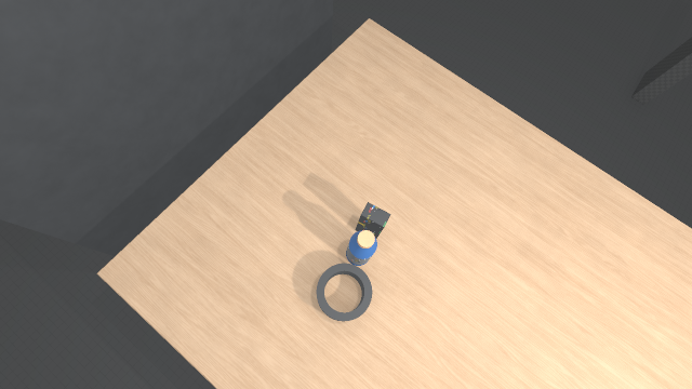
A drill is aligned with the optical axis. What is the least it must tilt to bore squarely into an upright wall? 69°
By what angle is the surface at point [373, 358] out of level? 0°
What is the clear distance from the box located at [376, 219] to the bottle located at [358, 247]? 1.5 centimetres
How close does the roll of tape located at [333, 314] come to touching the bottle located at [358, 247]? 0.8 centimetres
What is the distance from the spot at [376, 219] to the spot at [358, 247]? 6.4 centimetres
